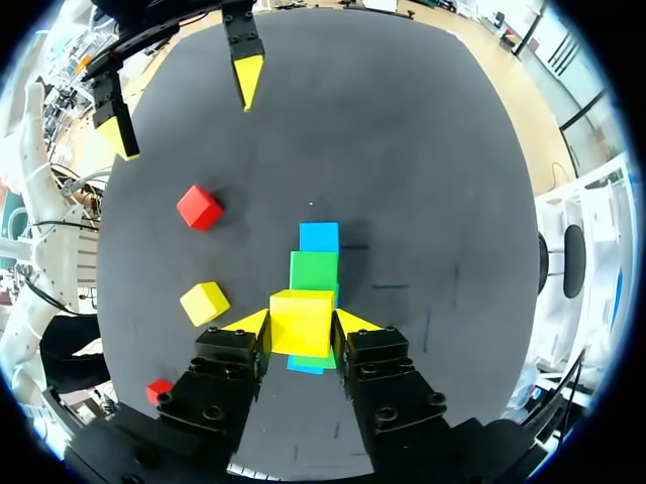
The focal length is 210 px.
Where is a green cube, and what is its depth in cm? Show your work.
Position in the image: (313, 269)
Edges: (290, 270), (338, 271)
Size in pixels = √((338 - 290)² + (271 - 270)²) = 48 px
True size ≈ 3.0 cm
Distance = focal length × true size / size in pixels = 210 × 3.0 / 48 = 13.1 cm
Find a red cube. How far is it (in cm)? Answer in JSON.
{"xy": [198, 207], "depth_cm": 17.6}
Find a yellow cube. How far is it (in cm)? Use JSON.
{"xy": [205, 301], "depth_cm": 16.3}
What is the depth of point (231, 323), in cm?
18.8
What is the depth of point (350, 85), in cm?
21.6
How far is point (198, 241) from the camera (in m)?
0.20
